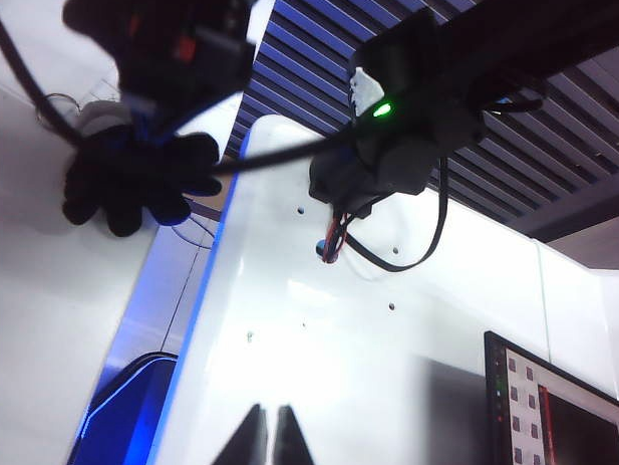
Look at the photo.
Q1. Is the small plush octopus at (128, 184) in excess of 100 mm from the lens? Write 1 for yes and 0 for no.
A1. 1

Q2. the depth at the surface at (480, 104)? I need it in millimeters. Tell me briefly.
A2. Around 251 mm.

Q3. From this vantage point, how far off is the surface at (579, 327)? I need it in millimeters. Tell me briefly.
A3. 483 mm.

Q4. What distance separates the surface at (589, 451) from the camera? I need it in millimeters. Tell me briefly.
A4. 324 mm or so.

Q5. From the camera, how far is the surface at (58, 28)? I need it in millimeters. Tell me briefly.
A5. That's 308 mm.

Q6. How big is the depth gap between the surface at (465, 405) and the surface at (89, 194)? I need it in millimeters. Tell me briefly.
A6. Around 109 mm, I think.

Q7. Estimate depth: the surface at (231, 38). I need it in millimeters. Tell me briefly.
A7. 139 mm or so.

